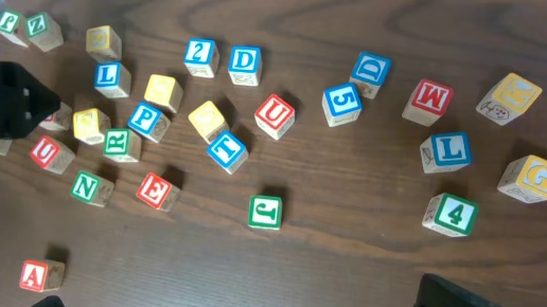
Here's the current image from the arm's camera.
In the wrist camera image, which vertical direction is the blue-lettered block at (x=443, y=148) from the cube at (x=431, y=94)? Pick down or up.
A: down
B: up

A

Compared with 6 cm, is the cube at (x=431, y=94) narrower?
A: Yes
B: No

A

